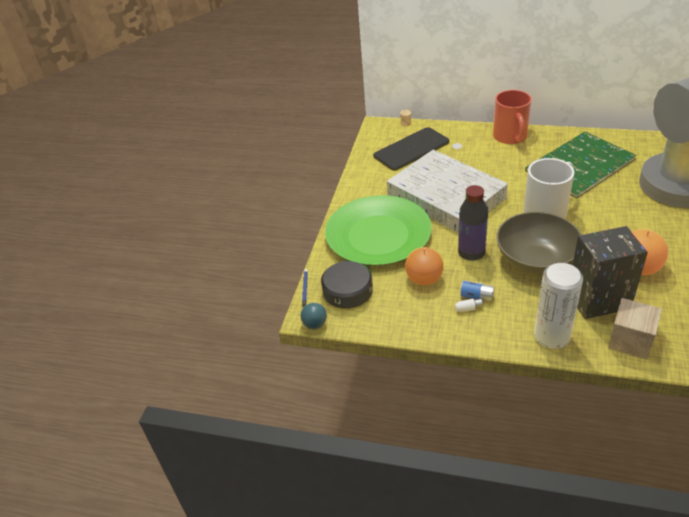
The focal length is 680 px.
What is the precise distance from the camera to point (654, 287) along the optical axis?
3.582 feet

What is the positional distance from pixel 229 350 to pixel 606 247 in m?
1.239

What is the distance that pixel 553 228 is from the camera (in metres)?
1.178

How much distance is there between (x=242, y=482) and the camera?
73.9 cm

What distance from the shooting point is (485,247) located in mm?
1169

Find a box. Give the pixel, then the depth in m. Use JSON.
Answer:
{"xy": [608, 270], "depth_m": 0.988}

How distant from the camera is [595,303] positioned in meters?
1.034

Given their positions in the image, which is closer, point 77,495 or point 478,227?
point 478,227

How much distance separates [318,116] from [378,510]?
233.3 centimetres

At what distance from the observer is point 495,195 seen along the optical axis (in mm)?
1252

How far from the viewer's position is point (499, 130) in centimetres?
141.0

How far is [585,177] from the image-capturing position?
130.1 centimetres

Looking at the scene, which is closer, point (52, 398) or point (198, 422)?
point (198, 422)

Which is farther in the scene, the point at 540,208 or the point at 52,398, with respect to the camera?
the point at 52,398

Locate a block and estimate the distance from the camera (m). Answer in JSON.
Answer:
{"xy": [635, 328], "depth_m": 0.963}

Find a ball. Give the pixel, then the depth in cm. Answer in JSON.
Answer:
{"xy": [313, 315], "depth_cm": 105.8}

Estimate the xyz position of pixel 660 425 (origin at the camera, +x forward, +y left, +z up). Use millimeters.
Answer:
(1669, -775, -409)

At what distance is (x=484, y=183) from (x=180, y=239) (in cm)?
136.5

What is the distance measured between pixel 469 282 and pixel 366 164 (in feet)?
1.375

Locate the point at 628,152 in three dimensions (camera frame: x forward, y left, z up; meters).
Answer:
(1.348, -0.563, 0.211)
